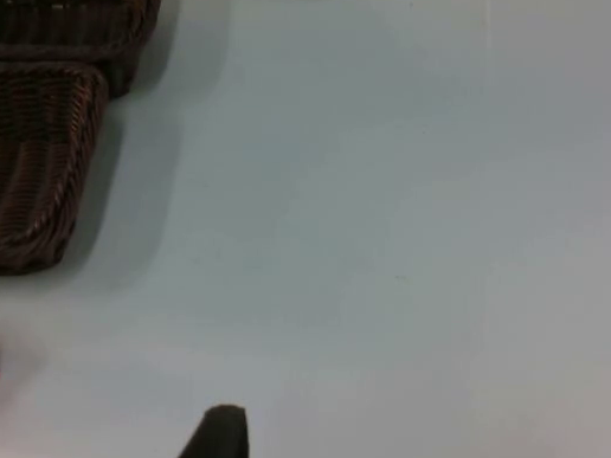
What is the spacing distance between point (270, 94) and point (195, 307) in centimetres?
23.2

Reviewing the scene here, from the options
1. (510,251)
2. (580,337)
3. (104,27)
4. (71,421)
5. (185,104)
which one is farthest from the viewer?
(104,27)

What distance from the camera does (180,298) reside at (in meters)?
0.484

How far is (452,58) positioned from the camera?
0.657 m

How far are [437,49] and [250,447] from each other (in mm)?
415

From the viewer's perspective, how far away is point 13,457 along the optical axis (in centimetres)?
41.0

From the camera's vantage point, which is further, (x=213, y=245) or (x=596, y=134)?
(x=596, y=134)

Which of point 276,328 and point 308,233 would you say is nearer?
point 276,328

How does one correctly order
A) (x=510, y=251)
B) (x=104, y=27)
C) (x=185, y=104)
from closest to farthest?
1. (x=510, y=251)
2. (x=185, y=104)
3. (x=104, y=27)

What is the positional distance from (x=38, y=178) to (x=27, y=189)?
0.014 metres

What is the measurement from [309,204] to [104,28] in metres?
0.286

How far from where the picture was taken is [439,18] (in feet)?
2.299

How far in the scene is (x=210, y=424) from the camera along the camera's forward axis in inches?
4.13

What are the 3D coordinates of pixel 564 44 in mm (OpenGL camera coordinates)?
(230, 164, -665)

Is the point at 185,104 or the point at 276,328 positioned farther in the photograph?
the point at 185,104

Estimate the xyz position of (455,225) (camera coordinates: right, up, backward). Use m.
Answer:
(0.107, 0.002, -0.522)

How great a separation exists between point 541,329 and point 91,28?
47.9 centimetres

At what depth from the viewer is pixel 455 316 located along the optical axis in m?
0.469

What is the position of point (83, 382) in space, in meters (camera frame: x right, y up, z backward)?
(-0.138, -0.096, -0.442)

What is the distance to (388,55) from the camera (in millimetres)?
664

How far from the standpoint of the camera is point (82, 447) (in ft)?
1.355

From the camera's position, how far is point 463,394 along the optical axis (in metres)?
0.431

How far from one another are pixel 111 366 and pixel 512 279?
268 millimetres
